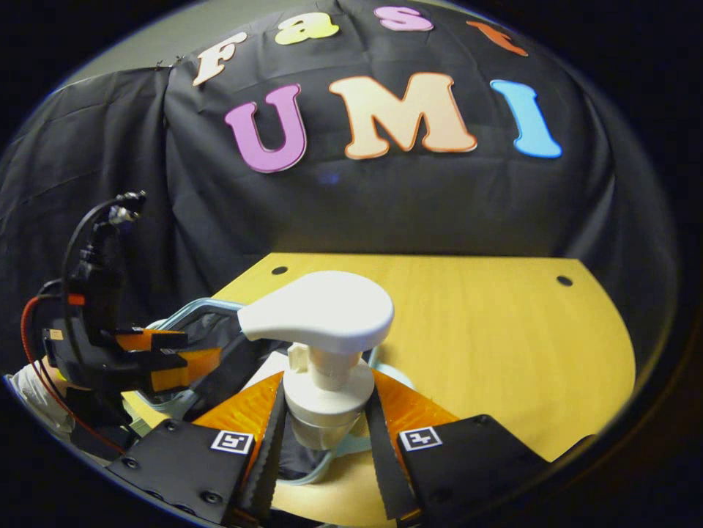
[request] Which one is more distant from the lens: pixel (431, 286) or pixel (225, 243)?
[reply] pixel (225, 243)
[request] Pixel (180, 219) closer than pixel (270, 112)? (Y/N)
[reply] N
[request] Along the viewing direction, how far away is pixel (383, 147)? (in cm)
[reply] 58.7 centimeters
